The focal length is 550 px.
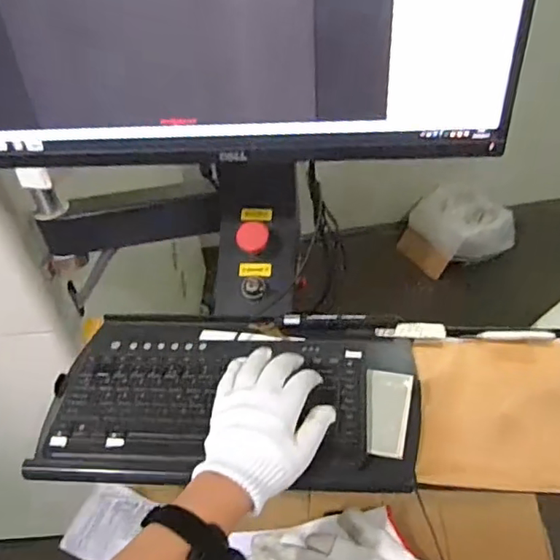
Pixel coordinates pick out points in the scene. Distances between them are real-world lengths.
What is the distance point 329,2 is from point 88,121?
257 mm

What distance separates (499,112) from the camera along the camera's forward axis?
556 mm

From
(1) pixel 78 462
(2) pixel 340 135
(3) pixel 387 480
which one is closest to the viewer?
(3) pixel 387 480

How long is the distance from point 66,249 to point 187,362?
32.5 centimetres

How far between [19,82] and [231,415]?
377 millimetres

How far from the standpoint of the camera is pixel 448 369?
58.9 cm

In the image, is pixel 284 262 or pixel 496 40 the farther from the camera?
pixel 284 262

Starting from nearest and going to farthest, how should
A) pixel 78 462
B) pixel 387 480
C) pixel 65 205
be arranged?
pixel 387 480, pixel 78 462, pixel 65 205

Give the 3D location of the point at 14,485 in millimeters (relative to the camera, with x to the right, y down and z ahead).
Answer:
(-618, 487, 1236)

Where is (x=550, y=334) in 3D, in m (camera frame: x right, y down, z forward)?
(0.311, 0.066, 0.613)

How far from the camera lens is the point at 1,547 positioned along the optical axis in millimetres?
1252

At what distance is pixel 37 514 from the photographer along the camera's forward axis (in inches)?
49.39

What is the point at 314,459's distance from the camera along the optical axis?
47.0 centimetres

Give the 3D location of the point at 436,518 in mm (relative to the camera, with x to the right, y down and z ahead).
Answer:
(189, 289, 612)

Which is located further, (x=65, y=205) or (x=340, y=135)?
(x=65, y=205)

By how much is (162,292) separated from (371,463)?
1170 millimetres

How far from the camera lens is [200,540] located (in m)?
0.42

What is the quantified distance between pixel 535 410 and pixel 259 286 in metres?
0.34

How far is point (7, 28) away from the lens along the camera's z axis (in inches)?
21.79

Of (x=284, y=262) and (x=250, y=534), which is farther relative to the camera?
(x=284, y=262)

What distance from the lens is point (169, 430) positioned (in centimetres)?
53.7

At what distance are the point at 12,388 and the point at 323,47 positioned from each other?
3.412 ft

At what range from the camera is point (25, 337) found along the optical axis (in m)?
1.23
